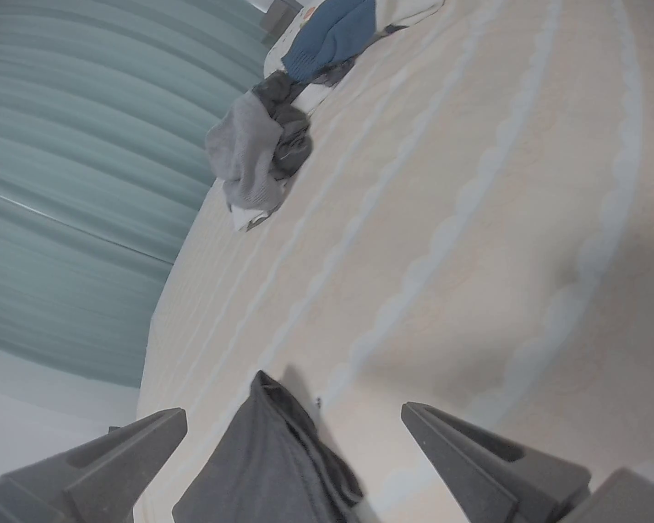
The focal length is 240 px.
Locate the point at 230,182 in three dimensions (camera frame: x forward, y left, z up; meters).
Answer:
(0.341, 0.145, 0.124)

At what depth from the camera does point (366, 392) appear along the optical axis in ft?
0.431

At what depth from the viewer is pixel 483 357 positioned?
9.7 cm

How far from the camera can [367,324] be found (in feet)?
0.502

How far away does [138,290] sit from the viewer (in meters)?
1.392

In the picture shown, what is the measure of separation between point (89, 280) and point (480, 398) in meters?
2.045

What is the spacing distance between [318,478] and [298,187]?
0.992 ft

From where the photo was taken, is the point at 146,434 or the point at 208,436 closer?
the point at 146,434

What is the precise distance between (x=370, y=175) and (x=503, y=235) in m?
0.126

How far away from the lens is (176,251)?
4.652 ft

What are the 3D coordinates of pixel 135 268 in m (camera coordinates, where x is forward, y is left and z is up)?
(1.320, 1.311, -0.011)

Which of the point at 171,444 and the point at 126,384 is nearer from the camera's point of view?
the point at 171,444

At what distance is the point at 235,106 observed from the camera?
1.086ft

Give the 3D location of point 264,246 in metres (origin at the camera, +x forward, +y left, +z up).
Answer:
(0.311, 0.082, 0.021)

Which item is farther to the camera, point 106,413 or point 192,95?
point 106,413

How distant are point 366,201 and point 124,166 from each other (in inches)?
61.17

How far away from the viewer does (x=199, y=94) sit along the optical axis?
1.089 m

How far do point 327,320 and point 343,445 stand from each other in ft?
0.296

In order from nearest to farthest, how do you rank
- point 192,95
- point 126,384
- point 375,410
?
point 375,410 → point 192,95 → point 126,384

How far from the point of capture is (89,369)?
1384 mm

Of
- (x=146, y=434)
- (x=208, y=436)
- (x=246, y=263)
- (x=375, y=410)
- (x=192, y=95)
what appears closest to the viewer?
(x=146, y=434)

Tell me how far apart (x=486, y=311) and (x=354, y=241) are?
0.362 ft

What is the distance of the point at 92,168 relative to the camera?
942 millimetres
